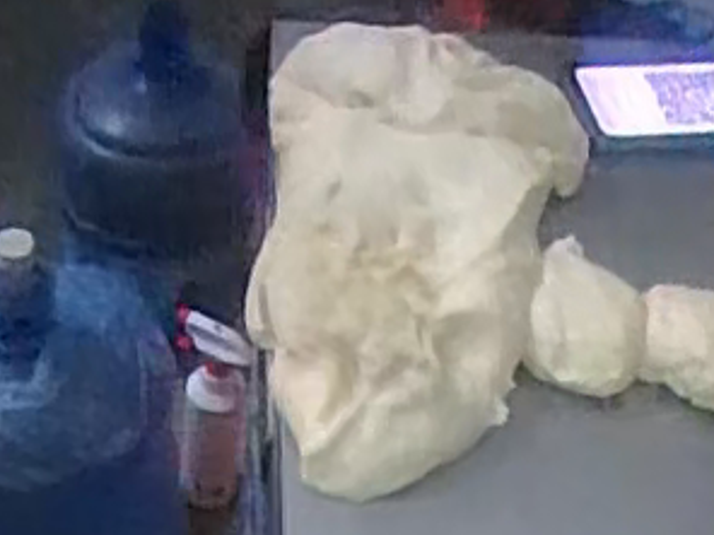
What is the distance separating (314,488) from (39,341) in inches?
22.66

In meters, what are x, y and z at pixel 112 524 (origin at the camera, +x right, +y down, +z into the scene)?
(-0.229, 0.240, 1.265)

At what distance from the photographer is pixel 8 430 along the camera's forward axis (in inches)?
44.40

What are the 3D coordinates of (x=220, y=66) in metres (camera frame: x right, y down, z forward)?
(-0.131, -0.193, 1.304)

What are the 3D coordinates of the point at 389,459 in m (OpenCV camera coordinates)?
(0.016, 0.093, 0.668)

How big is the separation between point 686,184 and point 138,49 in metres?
0.67

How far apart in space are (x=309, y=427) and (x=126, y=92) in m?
0.82

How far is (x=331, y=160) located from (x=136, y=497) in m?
0.55

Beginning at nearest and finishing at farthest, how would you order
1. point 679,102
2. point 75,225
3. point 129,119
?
point 679,102
point 129,119
point 75,225

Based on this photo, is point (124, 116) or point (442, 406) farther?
point (124, 116)

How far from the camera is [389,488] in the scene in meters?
0.67

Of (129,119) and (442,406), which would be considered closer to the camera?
(442,406)

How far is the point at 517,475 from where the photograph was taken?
69.3cm

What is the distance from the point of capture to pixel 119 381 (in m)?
1.19

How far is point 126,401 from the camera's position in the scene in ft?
3.83

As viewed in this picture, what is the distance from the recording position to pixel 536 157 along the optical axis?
0.80 metres

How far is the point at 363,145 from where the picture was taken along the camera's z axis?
81.7 cm

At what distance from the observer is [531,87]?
84.3 centimetres

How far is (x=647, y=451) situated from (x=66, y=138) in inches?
39.07

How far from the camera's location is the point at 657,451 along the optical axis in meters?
0.72

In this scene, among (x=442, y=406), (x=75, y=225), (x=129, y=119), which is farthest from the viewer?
(x=75, y=225)

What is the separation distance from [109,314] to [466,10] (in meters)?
0.43

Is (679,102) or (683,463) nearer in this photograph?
(683,463)
